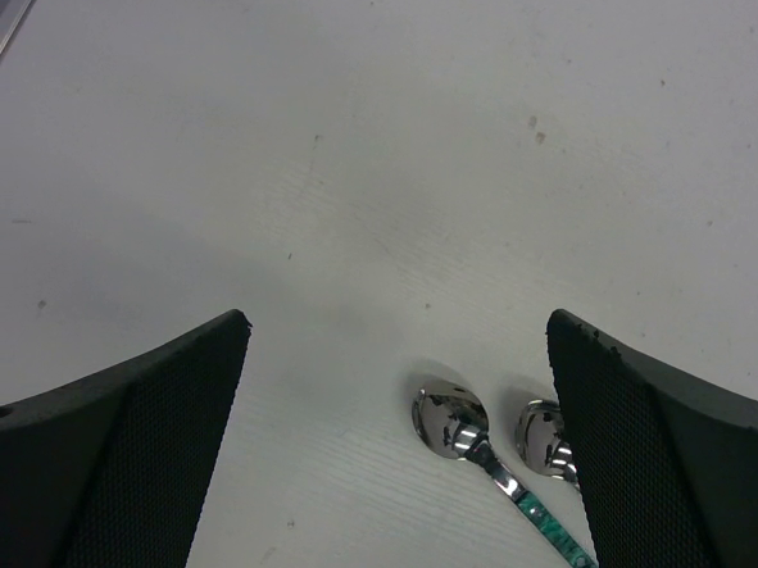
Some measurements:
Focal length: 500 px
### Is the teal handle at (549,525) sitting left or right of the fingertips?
Right, I think.

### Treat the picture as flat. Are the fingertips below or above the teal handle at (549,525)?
The fingertips appear above the teal handle at (549,525) in the picture.

